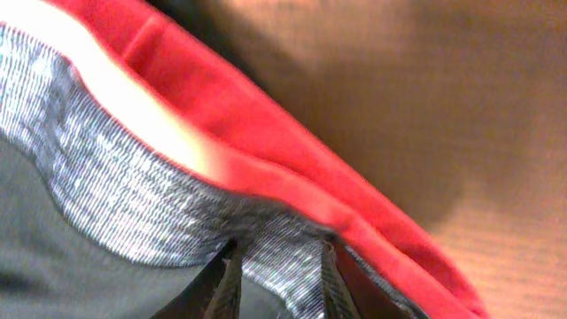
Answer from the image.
is point (521,198) closer than 3 inches to the camera
(a) Yes
(b) No
-> (b) No
Depth estimate for point (332,196), please.
(a) 4 inches
(b) 2 inches
-> (a) 4 inches
i need the depth for point (519,272)
(a) 5 inches
(b) 9 inches
(c) 17 inches
-> (a) 5 inches
Depth of point (27,195) from the viewer?
(a) 8 inches
(b) 5 inches
-> (b) 5 inches
Could you tell me how far apart point (27,195) and point (521,198) really are?
(a) 8 inches
(b) 5 inches
(c) 3 inches
-> (a) 8 inches
What is the distance between the camera and point (553,259) (inches)? A rough figure will do.
-> 5 inches
how far away is point (477,244) from the camera in this shot
(a) 3 inches
(b) 5 inches
(c) 8 inches
(d) 13 inches
-> (b) 5 inches
i need the depth for point (516,207)
(a) 3 inches
(b) 5 inches
-> (b) 5 inches
